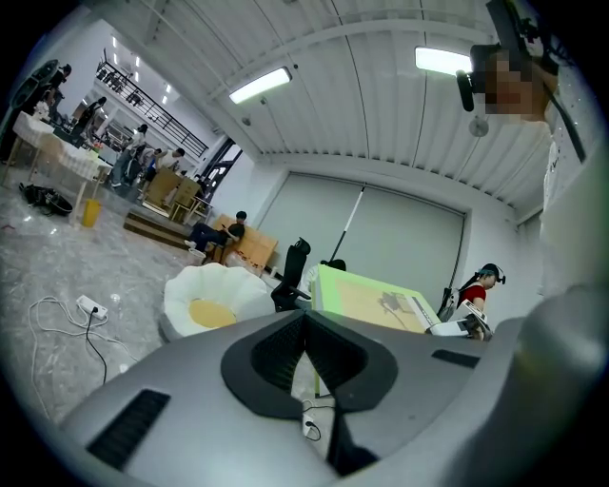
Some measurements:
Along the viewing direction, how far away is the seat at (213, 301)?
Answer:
99 cm
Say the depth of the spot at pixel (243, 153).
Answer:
353 cm
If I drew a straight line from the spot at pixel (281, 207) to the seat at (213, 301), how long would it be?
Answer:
203 cm
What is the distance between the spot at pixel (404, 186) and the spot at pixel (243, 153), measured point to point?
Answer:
403 cm
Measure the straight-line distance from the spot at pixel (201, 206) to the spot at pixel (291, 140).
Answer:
249 cm
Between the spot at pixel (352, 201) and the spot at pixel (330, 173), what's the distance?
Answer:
67 cm
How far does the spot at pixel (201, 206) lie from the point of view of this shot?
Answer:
290 cm
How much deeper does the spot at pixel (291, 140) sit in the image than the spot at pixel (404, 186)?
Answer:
64 cm
